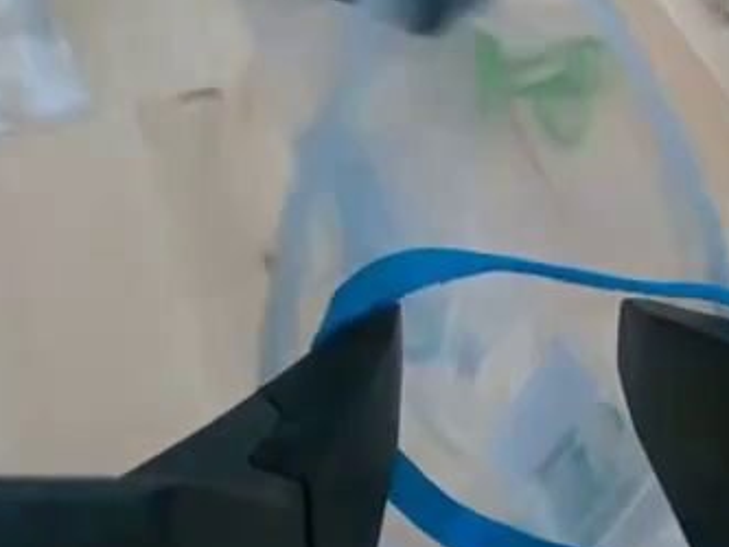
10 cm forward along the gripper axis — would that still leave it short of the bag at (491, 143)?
yes
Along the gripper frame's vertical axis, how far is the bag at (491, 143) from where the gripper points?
down by 4.0 cm
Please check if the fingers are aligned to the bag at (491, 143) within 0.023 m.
no
